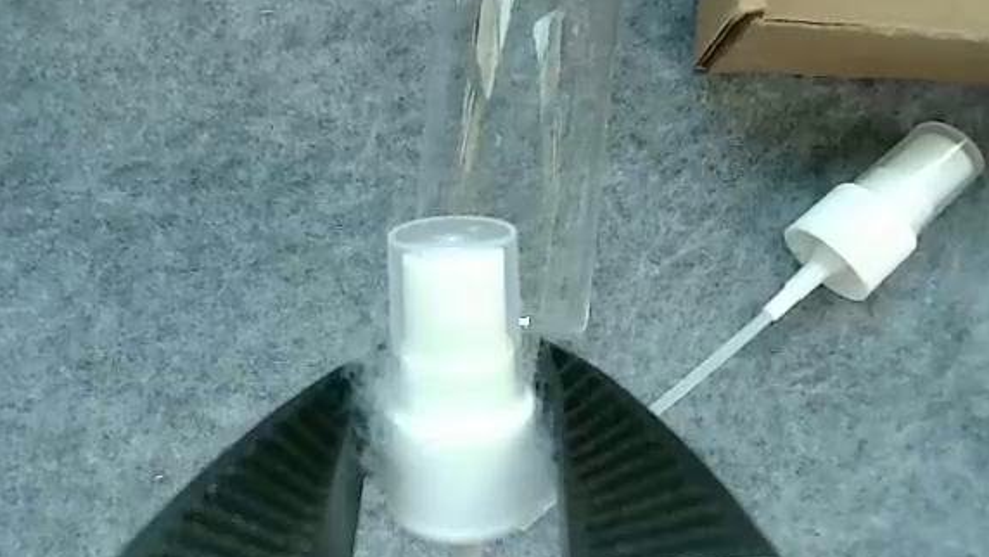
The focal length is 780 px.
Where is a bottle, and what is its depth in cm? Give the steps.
Position in the image: (529, 0)
Edges: (429, 79), (608, 96)
Size in the image = √((608 - 429)² + (96 - 79)²) = 180 px
Actual size ≈ 4.6 cm
Distance from the camera = focal length · actual size / size in the image = 780 · 4.6 / 180 = 19.9 cm
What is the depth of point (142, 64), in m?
0.21
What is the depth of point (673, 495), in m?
0.09
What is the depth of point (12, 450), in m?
0.21
